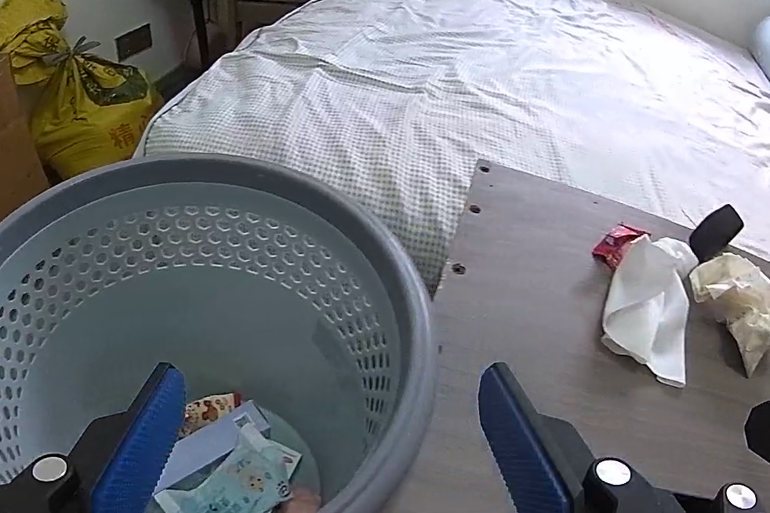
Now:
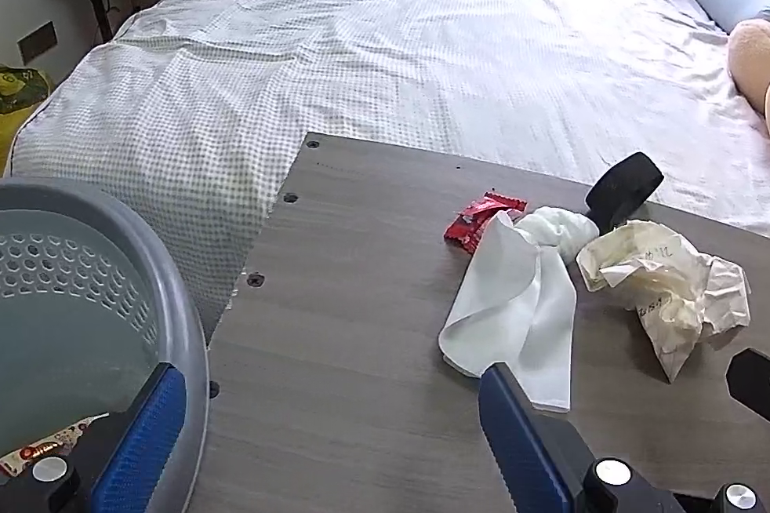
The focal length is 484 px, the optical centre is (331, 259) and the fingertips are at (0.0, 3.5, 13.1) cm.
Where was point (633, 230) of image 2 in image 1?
[726, 260]
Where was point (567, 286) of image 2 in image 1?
[682, 296]
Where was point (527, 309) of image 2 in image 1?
[658, 309]
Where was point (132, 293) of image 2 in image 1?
[332, 272]
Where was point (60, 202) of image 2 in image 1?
[270, 181]
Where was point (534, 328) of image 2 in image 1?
[661, 323]
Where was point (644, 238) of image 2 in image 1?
[734, 267]
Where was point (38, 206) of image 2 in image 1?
[241, 182]
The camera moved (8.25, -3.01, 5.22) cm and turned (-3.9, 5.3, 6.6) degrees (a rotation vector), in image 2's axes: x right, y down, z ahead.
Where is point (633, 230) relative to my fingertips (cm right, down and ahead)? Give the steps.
Match in image 1: (726, 260)
Lens distortion: too large to triangulate
Estimated depth ≈ 20.2 cm
Right of the camera ≈ 14.7 cm
Down from the camera ≈ -1.4 cm
From the fingertips = (right, down, depth) - fingertips = (14.7, -1.4, 20.2) - (0.0, 3.5, 13.1) = (14.7, -4.9, 7.1) cm
Is that point where the fingertips would close? no
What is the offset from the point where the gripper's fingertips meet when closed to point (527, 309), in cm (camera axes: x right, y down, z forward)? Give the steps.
Match in image 1: (658, 309)
Lens distortion: too large to triangulate
Estimated depth ≈ 19.7 cm
Right of the camera ≈ 8.5 cm
Down from the camera ≈ 2.2 cm
From the fingertips = (right, down, depth) - fingertips = (8.5, 2.2, 19.7) - (0.0, 3.5, 13.1) = (8.5, -1.3, 6.6) cm
Is that point where the fingertips would close? no
